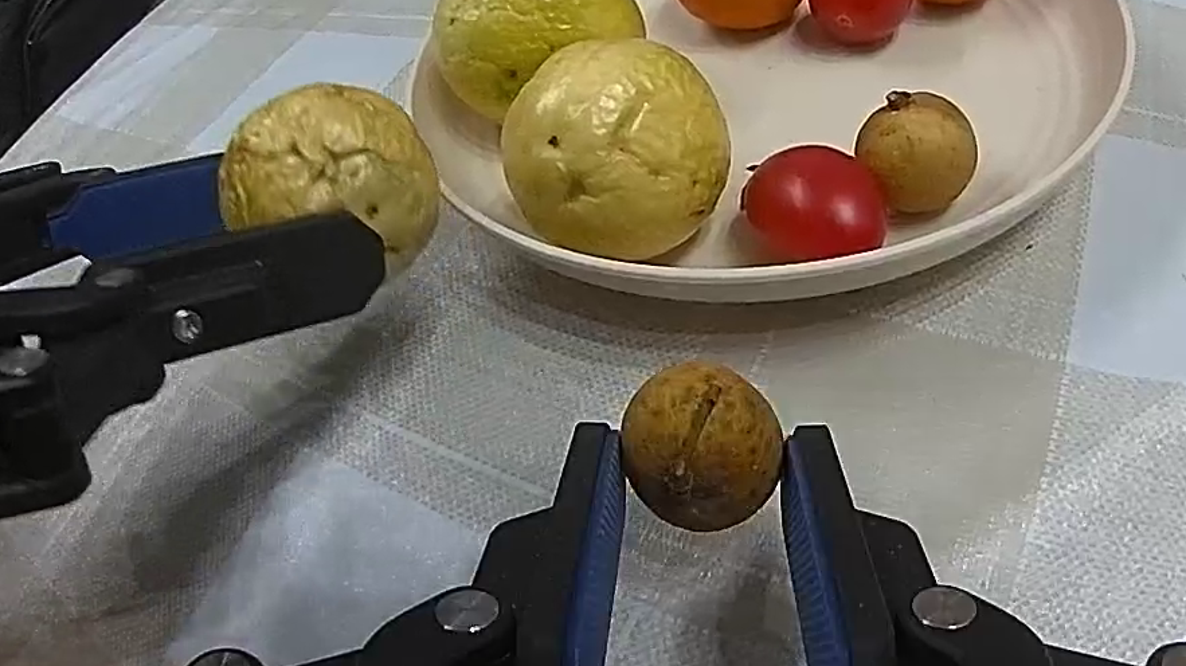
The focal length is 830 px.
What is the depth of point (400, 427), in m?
0.17
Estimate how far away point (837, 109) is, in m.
0.22
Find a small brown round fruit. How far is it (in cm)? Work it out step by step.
Location: (918, 145)
Edges: (887, 99), (953, 202)
Apparent size = sqrt((953 - 887)**2 + (202 - 99)**2) = 122 px
Physical size ~ 2.6 cm
Depth = focal length * physical size / apparent size = 830 * 2.6 / 122 = 17.7 cm
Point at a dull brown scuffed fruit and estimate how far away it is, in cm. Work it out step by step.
Location: (701, 430)
Edges: (640, 386), (761, 507)
Apparent size = sqrt((761 - 640)**2 + (507 - 386)**2) = 171 px
Physical size ~ 2.5 cm
Depth = focal length * physical size / apparent size = 830 * 2.5 / 171 = 12.1 cm
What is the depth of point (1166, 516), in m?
0.13
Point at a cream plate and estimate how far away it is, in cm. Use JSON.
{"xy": [1037, 61], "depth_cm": 21.3}
